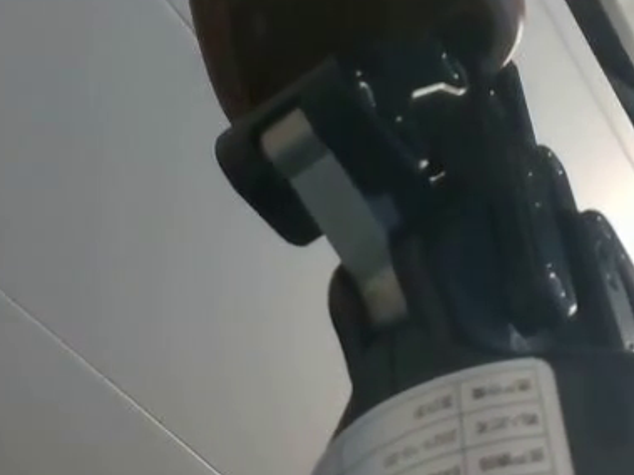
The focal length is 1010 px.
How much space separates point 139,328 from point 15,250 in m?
0.205

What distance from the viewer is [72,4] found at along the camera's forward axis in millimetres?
1167

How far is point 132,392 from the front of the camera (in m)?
1.437

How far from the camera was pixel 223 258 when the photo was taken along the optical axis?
4.537 feet

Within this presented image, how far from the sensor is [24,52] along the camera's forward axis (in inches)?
46.23

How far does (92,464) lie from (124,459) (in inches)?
1.76

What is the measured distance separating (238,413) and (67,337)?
0.295 metres

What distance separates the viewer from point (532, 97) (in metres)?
1.422

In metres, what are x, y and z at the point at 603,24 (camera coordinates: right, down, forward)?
(0.581, -0.434, 2.057)

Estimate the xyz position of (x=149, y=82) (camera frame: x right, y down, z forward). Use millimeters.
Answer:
(-204, -189, 1238)

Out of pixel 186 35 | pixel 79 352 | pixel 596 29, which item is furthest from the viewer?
pixel 596 29

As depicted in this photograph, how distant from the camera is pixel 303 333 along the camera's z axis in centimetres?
148.6

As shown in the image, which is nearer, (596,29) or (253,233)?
(253,233)

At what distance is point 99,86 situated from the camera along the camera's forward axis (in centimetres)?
122.0

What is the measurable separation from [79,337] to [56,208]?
0.638 feet

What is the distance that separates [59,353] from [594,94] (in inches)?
32.57

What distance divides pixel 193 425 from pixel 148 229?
335 millimetres

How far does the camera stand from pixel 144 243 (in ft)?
4.377

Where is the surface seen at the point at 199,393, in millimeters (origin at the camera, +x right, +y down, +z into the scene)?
(-169, 225, 1476)

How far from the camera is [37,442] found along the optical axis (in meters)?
1.430

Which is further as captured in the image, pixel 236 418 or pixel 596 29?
pixel 596 29

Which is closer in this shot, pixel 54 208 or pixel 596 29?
pixel 54 208

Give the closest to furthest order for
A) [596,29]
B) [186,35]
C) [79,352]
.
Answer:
[186,35]
[79,352]
[596,29]
